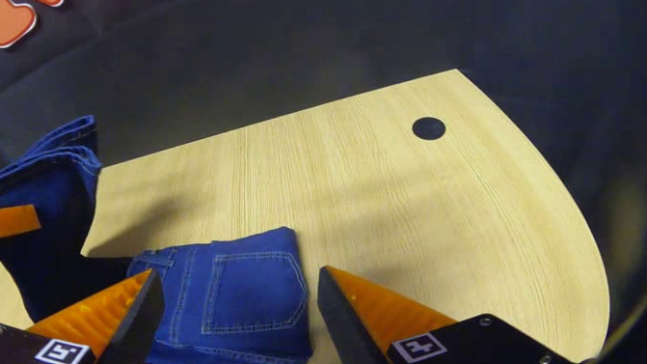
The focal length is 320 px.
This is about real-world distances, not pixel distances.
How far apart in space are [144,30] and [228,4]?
0.134 m

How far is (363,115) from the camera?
0.493 metres

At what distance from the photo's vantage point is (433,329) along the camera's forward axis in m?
0.098

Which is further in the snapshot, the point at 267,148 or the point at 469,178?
the point at 267,148

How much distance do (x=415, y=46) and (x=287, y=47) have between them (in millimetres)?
216

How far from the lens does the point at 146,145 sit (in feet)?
1.782

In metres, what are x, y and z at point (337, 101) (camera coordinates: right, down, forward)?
(0.030, -0.157, 0.530)

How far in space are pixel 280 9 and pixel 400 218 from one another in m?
0.350

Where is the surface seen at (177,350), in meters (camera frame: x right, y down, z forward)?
(-0.141, 0.221, 0.271)

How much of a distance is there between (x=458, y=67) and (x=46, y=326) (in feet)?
2.025

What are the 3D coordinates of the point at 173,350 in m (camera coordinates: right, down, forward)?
(-0.147, 0.225, 0.271)

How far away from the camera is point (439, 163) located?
396mm

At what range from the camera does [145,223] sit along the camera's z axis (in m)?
0.448

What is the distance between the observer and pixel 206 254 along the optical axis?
34.7cm

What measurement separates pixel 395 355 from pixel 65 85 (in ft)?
1.984

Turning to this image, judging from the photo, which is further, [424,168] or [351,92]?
[351,92]

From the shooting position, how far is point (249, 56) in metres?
0.425

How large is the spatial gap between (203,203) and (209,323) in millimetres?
230

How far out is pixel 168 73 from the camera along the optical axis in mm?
417

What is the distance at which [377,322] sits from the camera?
10.6 cm

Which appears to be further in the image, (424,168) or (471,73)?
(471,73)
